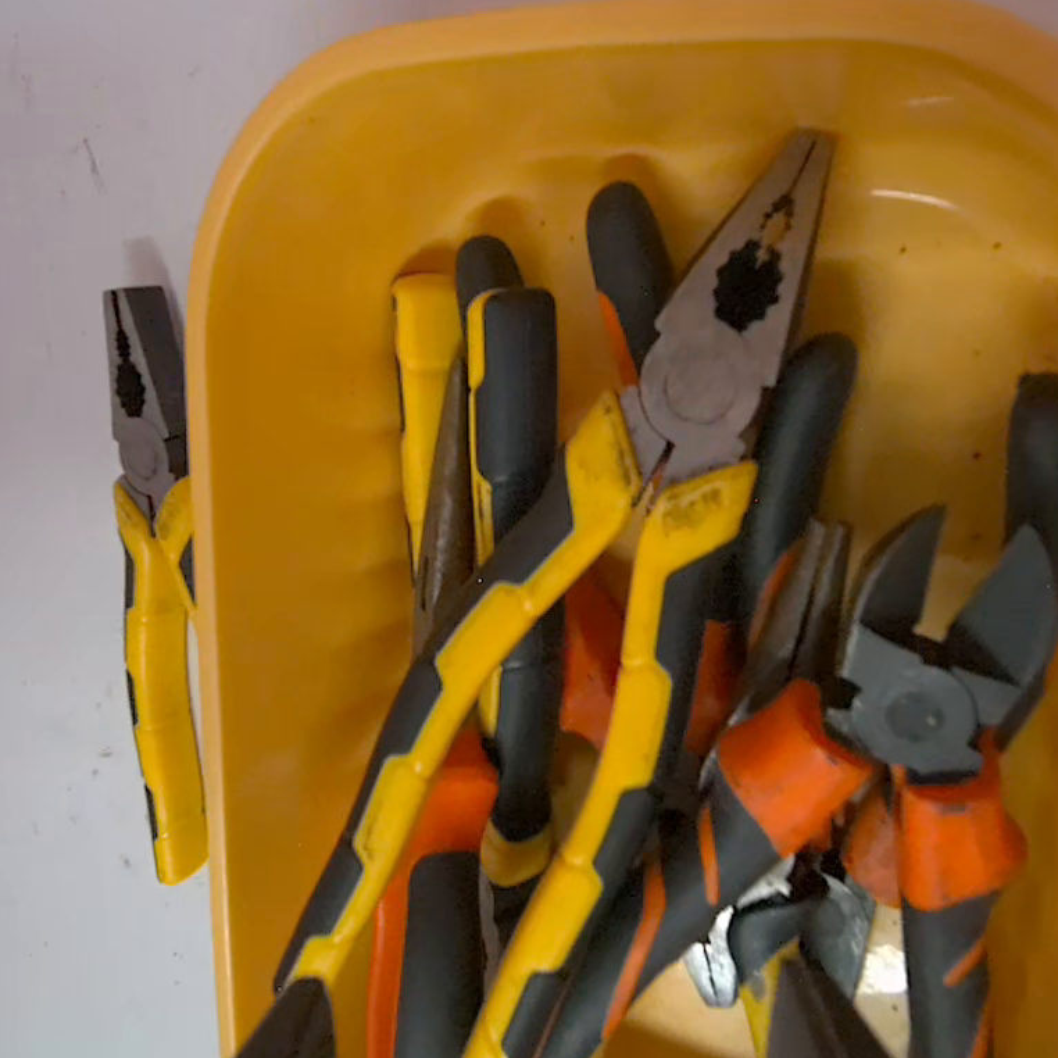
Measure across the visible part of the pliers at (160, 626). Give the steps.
True span ≈ 17.1 cm
Edges: (138, 286), (177, 880)
Span in pixels = √((177 - 138)² + (880 - 286)²) = 595 px
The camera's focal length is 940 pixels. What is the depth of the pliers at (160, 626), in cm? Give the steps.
Distance = focal length · true span / span in pixels = 940 · 17.1 / 595 = 27.0 cm
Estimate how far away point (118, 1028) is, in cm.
36.7
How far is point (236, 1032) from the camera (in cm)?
21.8
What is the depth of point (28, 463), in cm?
33.3
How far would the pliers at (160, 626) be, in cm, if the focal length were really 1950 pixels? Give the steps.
Distance = focal length · true span / span in pixels = 1950 · 17.1 / 595 = 56.0 cm
